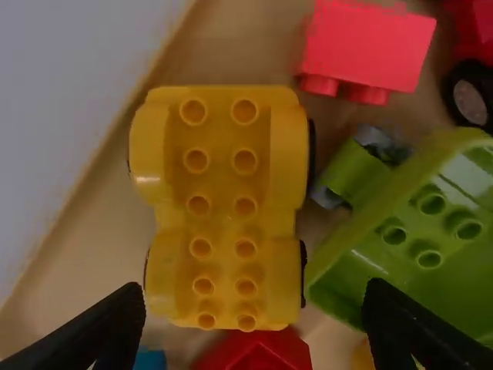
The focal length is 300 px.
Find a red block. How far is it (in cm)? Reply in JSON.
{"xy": [262, 352], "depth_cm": 13.0}
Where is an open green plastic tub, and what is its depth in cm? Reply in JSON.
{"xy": [443, 265], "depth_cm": 9.9}
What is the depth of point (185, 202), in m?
0.10
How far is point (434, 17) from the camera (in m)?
0.10
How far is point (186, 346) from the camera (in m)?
0.16
